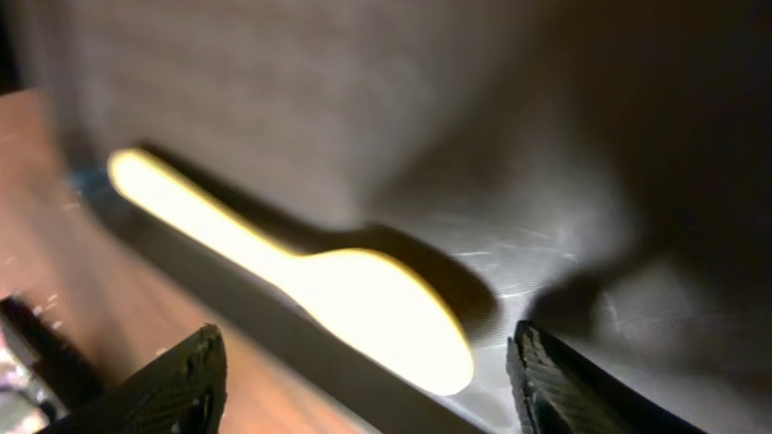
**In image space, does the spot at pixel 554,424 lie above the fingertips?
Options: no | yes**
no

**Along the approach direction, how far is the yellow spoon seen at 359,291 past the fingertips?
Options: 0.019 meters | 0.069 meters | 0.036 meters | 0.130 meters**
0.019 meters

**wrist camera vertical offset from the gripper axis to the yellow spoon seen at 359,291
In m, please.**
0.005 meters up.

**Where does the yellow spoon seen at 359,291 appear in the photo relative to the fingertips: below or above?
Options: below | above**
above

